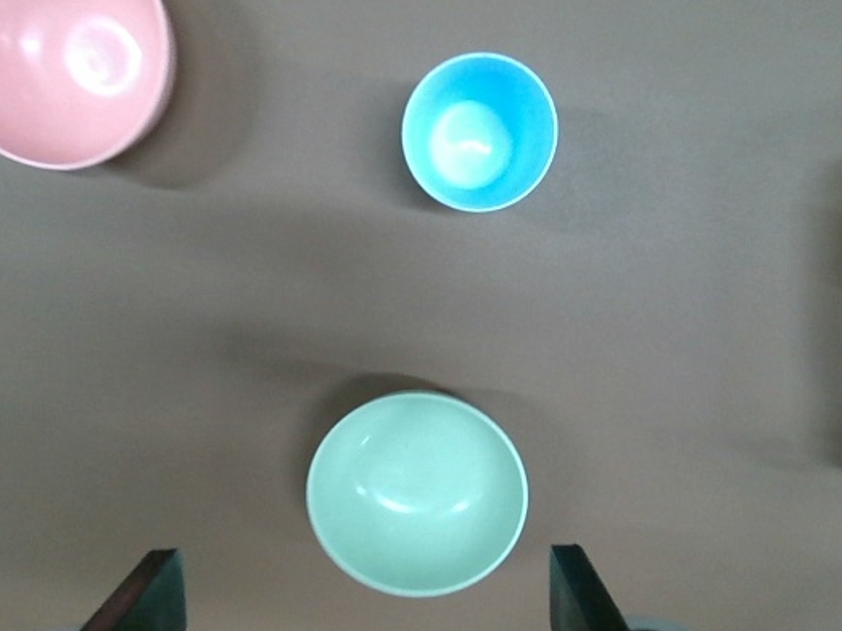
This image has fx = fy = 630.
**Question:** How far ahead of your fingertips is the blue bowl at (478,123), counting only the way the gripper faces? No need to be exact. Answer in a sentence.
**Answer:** The remaining forward travel before the fingers are even with the blue bowl at (478,123) is 24 cm.

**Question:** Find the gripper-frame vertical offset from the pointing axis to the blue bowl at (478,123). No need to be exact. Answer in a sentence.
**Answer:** The gripper's vertical error to the blue bowl at (478,123), expressed in its own frame, is 16 cm up.

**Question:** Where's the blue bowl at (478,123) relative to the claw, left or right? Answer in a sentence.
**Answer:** To reach the blue bowl at (478,123), the hand has to go right.

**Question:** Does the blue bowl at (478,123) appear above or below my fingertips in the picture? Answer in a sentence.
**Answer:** In the picture, the blue bowl at (478,123) is above the fingertips.

